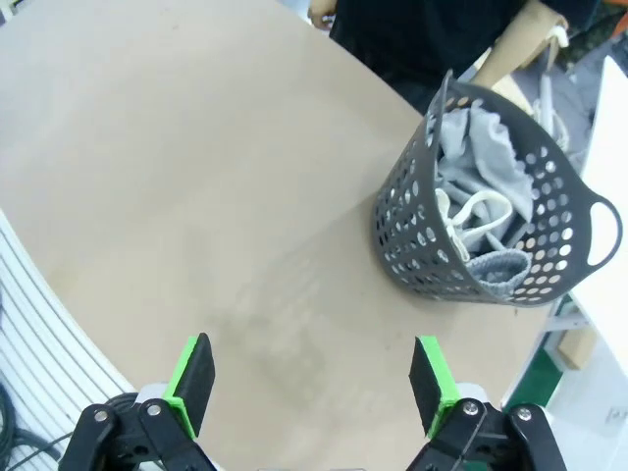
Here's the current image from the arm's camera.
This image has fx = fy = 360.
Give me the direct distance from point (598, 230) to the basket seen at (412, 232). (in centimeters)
Roughly 63.6 cm

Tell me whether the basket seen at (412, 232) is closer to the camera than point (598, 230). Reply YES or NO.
YES

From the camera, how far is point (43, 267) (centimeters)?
Roughly 37.6 cm

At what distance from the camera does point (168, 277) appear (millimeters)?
Roughly 416 mm

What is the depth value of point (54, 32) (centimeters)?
Roughly 44.5 cm

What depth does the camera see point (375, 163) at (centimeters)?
Roughly 51.7 cm

